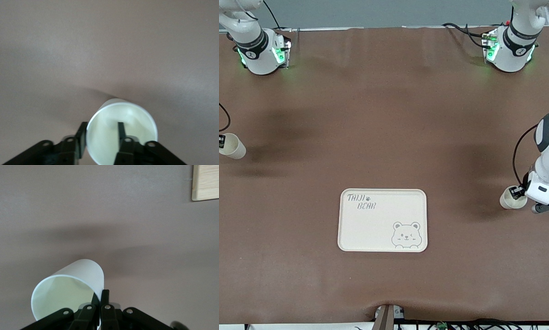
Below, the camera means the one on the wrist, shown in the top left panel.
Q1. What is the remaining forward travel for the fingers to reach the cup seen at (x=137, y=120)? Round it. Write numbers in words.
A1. Three centimetres

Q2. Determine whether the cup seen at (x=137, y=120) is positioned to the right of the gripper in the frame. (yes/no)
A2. Yes

